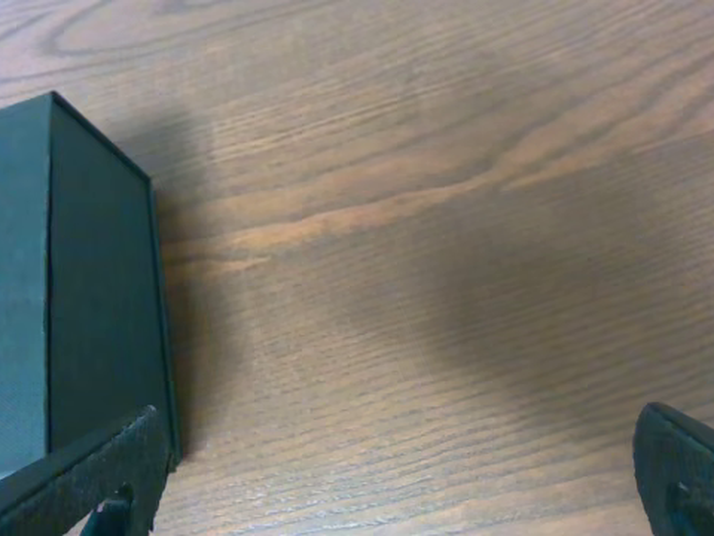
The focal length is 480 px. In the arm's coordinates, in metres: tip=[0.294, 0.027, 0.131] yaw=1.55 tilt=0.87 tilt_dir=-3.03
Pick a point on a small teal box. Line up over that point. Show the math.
Small teal box: pixel (45, 335)
Going straight down, the gripper lands at: (441, 468)
Error right in the image ≈ -0.146 m
Error up in the image ≈ 0.043 m
Image right, in the arm's axes = (cos(yaw), sin(yaw)) = (cos(1.55), sin(1.55)) = (0.021, 1.000)
Image up, in the arm's axes = (-sin(yaw), cos(yaw)) = (-1.000, 0.021)
Move = error right · image right + error up · image up = -0.146 · (0.021, 1.000) + 0.043 · (-1.000, 0.021) = (-0.046, -0.145) m
Goal = tip + move = (0.294, 0.027) + (-0.046, -0.145) = (0.248, -0.118) m
Length of the move = √((-0.046)² + (-0.145)²) = 0.152 m
Lined up before the move (within 0.02 m)? 0.152 ≥ 0.02, so no
